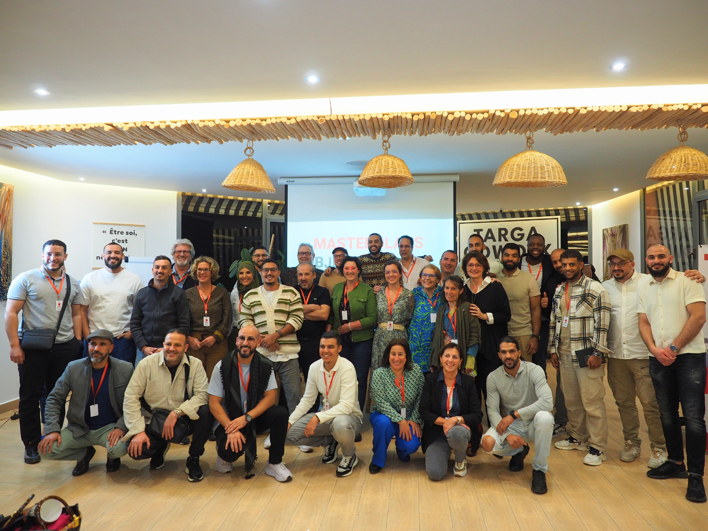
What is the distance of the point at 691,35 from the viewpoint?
3.05 metres

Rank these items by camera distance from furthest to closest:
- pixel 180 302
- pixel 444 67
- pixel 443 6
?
pixel 180 302 > pixel 444 67 > pixel 443 6

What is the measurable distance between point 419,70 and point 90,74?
2.35 m

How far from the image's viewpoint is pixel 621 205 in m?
8.95

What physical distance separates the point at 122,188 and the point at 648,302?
7318 millimetres

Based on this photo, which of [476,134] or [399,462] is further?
[476,134]

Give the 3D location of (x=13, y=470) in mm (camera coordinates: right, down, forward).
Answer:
(-2578, 1553, 3863)

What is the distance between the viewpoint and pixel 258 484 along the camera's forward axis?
3.59 meters

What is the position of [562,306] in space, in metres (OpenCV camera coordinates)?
(1.72, 0.34, 4.20)

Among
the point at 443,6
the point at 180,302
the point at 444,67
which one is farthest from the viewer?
the point at 180,302

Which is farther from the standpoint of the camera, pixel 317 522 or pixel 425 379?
pixel 425 379

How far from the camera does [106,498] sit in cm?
336

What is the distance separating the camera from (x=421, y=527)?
2.97 m

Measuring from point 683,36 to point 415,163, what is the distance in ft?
11.8

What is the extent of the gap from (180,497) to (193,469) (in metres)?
0.29

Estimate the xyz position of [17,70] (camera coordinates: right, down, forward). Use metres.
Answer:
(-2.36, -1.37, 3.57)

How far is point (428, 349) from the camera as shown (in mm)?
4324

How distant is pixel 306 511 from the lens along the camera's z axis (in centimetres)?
318

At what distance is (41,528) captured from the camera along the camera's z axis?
1.86m

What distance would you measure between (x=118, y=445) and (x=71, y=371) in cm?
66

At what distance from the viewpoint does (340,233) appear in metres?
7.39

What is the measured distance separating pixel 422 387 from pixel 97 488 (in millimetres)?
2424

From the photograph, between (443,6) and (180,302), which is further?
(180,302)
